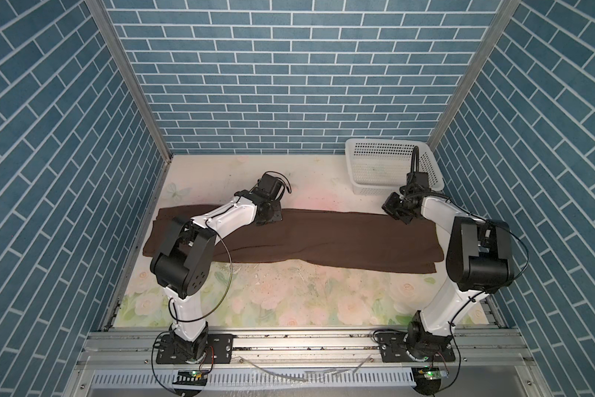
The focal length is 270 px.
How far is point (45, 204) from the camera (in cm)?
63.3
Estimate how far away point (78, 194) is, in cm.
73.5
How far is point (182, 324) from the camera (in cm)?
59.4
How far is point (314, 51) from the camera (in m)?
0.905
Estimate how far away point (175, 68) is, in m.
0.952
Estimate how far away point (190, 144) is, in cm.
123.0
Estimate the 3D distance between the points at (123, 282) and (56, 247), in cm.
31.2
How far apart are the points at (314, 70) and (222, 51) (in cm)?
31.9
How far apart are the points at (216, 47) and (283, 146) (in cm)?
49.4
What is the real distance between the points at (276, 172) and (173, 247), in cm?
37.3
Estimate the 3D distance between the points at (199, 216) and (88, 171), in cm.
45.6
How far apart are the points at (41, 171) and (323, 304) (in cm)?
81.4
